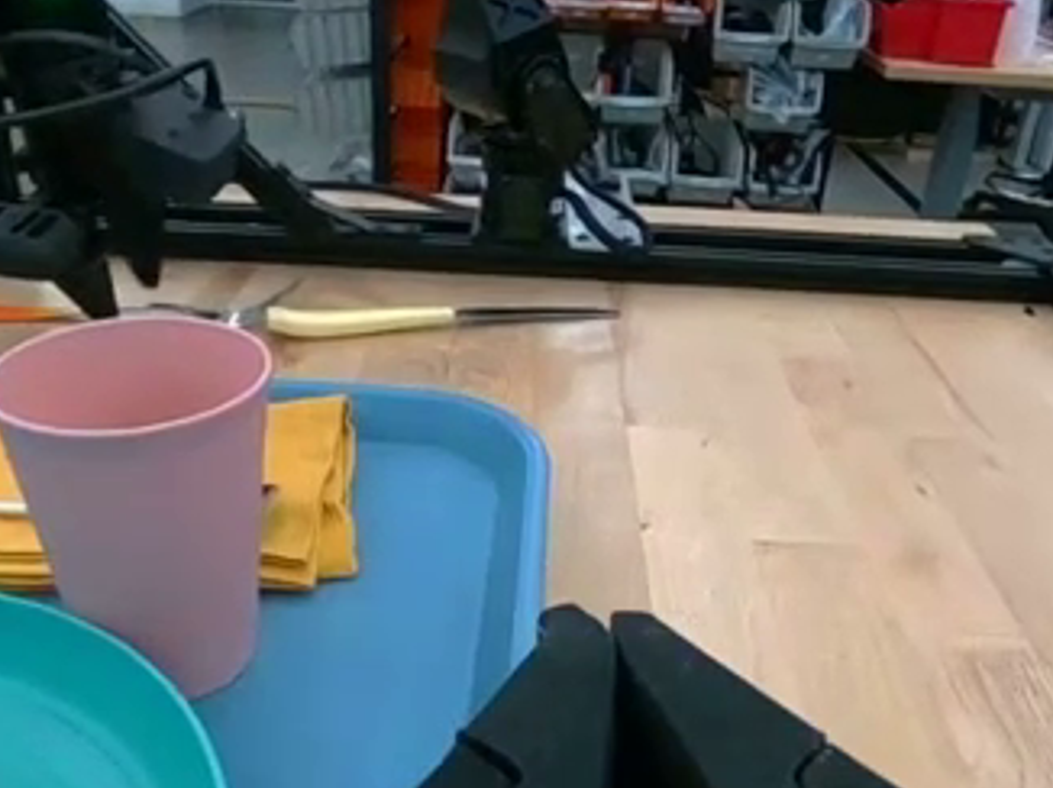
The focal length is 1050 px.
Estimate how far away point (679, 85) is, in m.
2.281
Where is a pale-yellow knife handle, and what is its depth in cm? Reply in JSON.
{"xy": [305, 324], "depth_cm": 61.3}
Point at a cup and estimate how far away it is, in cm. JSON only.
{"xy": [124, 398], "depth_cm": 35.5}
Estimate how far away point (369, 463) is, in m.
0.493
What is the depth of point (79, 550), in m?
0.314
